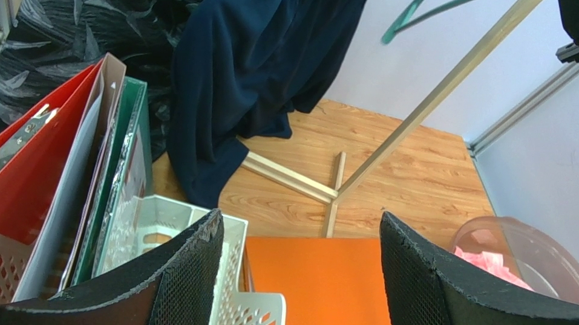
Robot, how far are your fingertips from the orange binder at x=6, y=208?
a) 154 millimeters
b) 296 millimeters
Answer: b
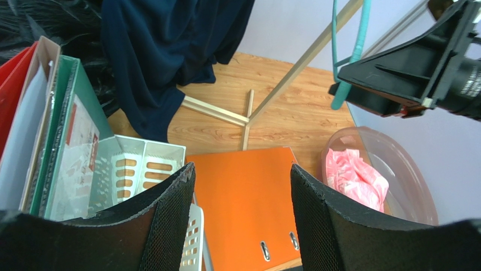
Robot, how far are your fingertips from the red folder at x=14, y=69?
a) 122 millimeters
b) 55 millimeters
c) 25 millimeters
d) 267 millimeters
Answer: d
